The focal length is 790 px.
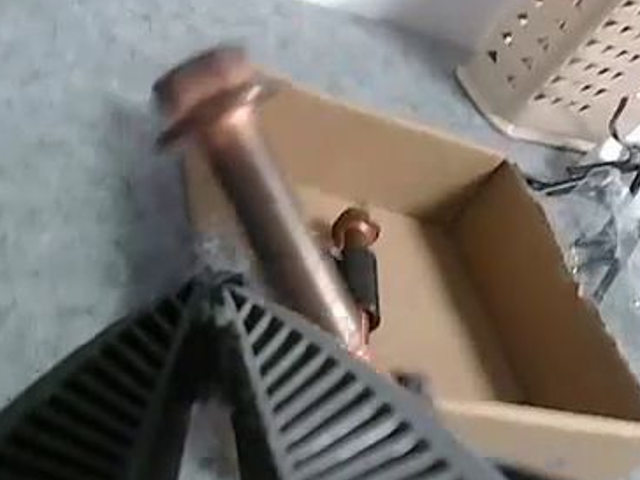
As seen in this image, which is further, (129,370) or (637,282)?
(637,282)

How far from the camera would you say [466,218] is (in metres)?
0.400

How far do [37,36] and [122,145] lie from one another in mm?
69

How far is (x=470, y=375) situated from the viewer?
0.337 m

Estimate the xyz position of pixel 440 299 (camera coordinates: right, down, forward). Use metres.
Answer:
(0.054, 0.027, 0.365)

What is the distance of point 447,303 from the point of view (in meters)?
0.366

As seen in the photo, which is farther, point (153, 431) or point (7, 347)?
point (7, 347)

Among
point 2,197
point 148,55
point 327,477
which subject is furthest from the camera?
point 148,55

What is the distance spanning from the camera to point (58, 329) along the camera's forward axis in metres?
0.242

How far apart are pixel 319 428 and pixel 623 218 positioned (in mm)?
435

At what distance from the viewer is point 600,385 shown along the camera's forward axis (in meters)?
0.320

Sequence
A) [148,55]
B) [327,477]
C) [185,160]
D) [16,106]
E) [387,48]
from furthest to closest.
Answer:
[387,48] → [148,55] → [185,160] → [16,106] → [327,477]

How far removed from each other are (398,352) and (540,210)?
0.329 feet

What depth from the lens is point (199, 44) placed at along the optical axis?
40.5 centimetres

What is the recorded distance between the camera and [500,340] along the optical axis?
366 mm

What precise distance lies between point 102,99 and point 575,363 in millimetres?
223

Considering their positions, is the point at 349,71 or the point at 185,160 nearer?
the point at 185,160

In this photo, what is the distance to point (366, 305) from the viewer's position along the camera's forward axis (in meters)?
0.307

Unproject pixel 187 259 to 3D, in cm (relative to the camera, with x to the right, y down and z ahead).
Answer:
(-4.9, 0.7, 29.4)

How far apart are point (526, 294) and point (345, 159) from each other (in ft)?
0.326

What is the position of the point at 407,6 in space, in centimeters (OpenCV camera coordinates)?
(6.4, -17.3, 57.9)

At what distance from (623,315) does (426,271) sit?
12.1cm

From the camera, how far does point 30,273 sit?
25.0 cm
